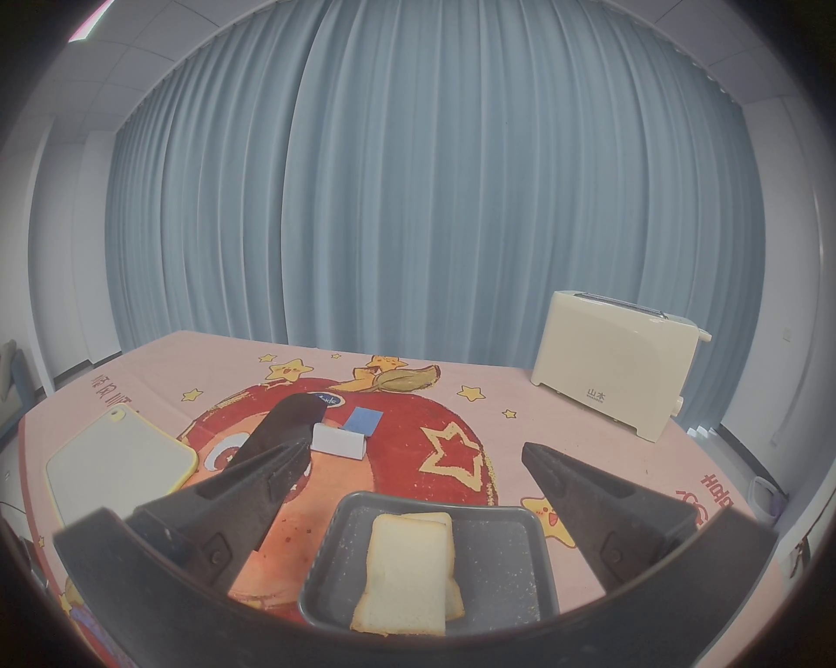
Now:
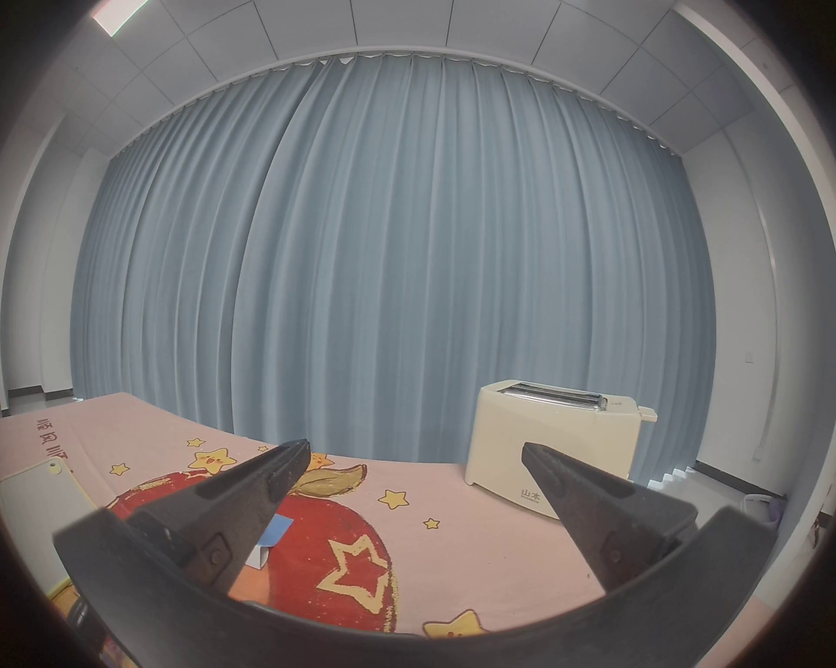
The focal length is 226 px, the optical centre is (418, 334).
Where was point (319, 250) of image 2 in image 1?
[364, 169]
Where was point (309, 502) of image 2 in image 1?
[394, 397]
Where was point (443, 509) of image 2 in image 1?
[517, 403]
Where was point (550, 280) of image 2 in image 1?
[606, 204]
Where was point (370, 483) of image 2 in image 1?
[445, 380]
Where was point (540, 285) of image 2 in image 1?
[596, 208]
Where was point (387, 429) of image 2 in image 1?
[438, 344]
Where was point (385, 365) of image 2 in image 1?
[437, 282]
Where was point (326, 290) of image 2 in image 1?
[375, 209]
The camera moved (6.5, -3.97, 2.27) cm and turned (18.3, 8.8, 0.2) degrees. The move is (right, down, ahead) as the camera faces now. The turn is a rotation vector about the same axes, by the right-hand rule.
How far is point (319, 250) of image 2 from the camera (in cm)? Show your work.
Same point in image 1: (364, 169)
Lens distortion: too large to triangulate
Depth ≈ 86.3 cm
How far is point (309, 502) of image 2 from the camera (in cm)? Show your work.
Same point in image 1: (394, 397)
Lens distortion: too large to triangulate
Depth ≈ 23.7 cm
